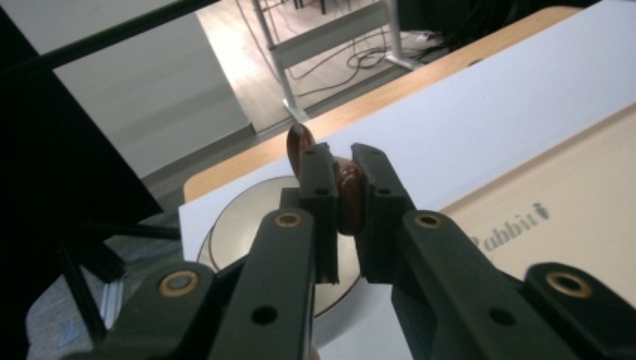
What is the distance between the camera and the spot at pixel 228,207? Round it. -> 0.3 meters.
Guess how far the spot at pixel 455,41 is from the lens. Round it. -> 1.9 meters.
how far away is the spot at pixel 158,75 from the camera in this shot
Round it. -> 1.5 meters.
